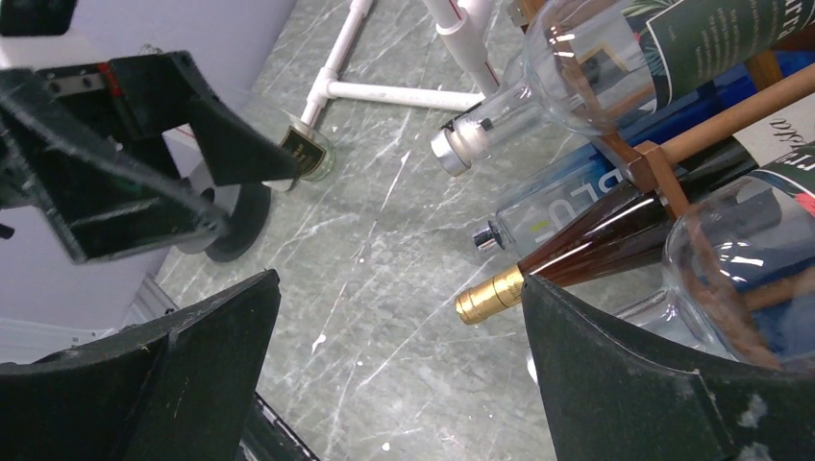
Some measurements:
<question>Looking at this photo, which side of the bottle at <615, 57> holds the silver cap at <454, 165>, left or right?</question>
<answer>Left.</answer>
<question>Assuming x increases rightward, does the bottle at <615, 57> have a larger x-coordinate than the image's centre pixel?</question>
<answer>Yes.</answer>
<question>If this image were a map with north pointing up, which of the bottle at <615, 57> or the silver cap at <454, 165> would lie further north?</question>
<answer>The bottle.</answer>
